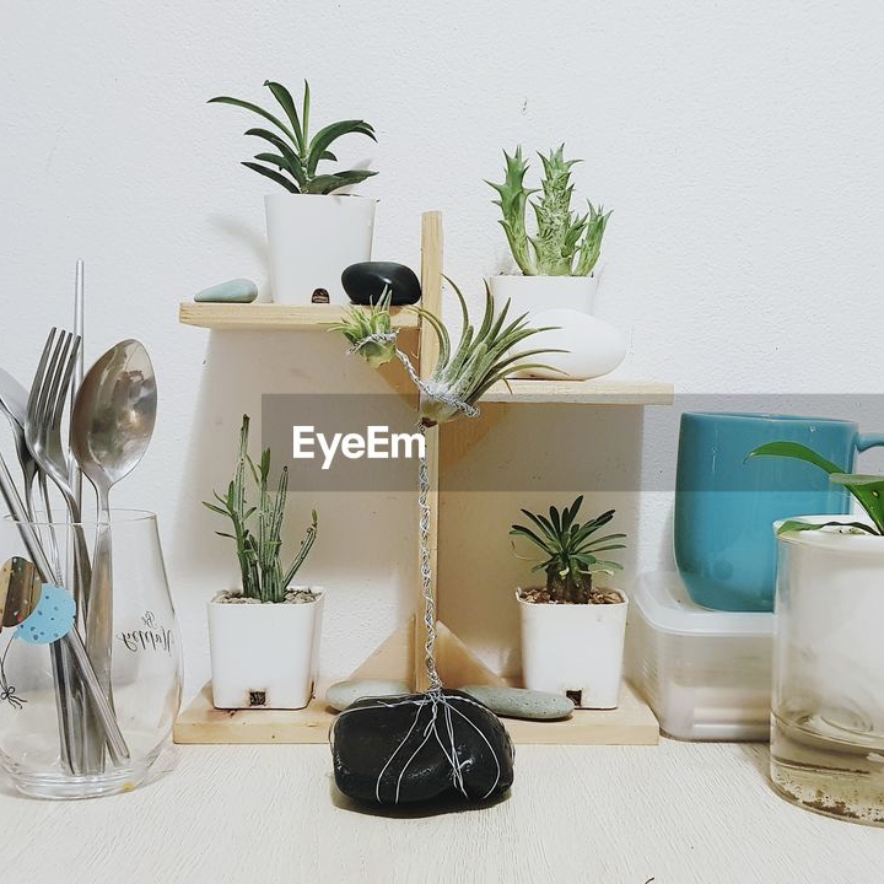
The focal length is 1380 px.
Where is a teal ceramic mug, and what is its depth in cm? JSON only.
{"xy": [753, 497], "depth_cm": 68.0}
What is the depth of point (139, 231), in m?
0.74
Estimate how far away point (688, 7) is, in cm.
75.0
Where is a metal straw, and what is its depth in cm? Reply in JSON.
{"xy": [16, 513], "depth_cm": 61.8}
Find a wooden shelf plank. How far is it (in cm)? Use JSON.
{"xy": [322, 721], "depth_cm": 67.1}
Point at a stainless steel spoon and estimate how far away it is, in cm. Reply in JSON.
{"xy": [109, 459], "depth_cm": 62.9}
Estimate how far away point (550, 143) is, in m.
0.75
